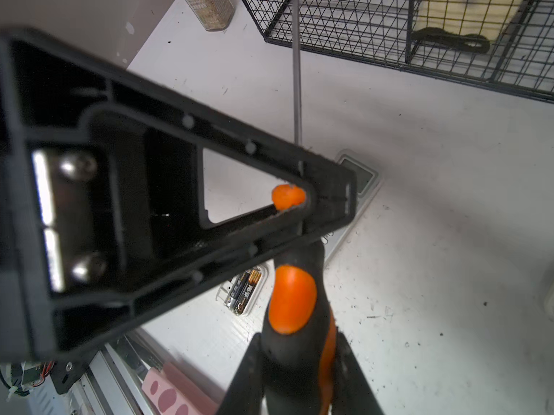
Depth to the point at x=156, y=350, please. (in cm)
about 29.5 centimeters
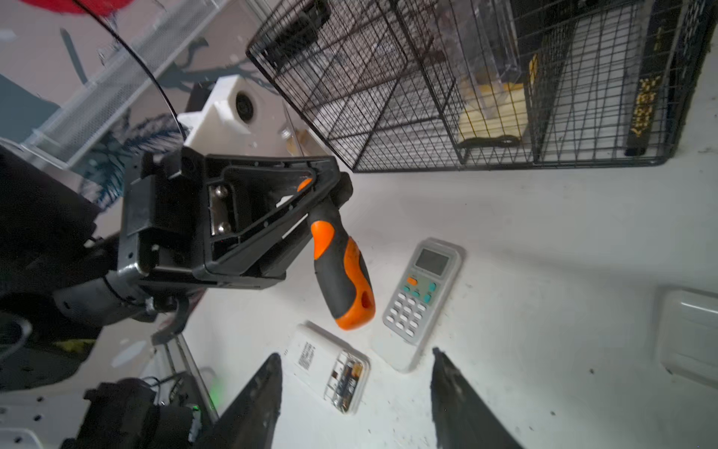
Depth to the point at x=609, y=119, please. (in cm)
about 26.6 centimeters
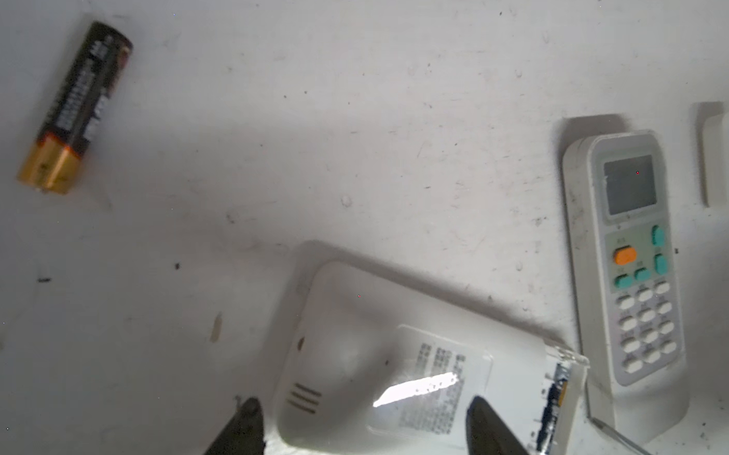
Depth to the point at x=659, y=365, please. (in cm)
about 17.0 centimeters
